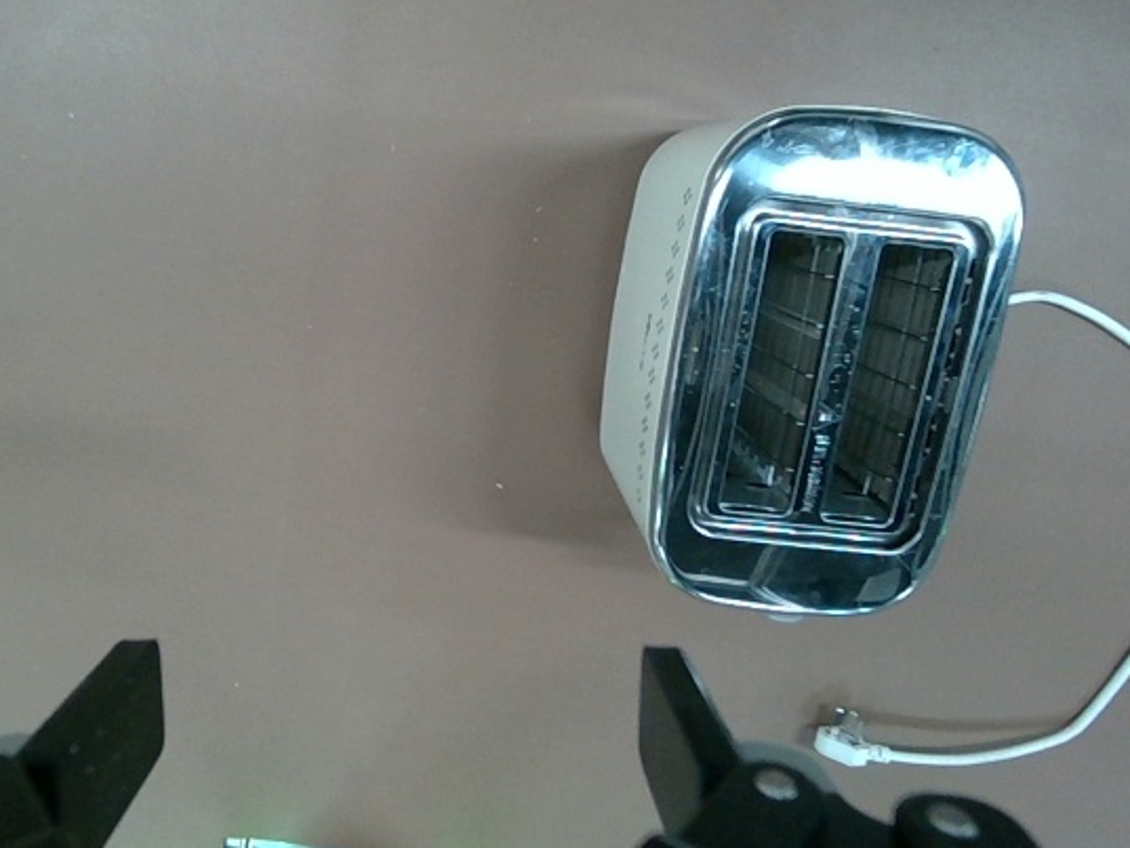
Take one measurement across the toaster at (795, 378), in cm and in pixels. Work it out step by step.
True span ≈ 24.7 cm
Endpoints: (750, 607), (850, 108)
Span in pixels = sqrt((850 - 750)^2 + (607 - 108)^2) = 509 px
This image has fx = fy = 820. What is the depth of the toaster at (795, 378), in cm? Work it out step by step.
Depth = focal length * true span / span in pixels = 820 * 24.7 / 509 = 39.8 cm
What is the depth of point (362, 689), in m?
0.625
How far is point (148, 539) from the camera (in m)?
0.598
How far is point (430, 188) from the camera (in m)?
0.543
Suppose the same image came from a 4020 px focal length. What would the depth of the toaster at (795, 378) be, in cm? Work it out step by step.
Depth = focal length * true span / span in pixels = 4020 * 24.7 / 509 = 195.1 cm
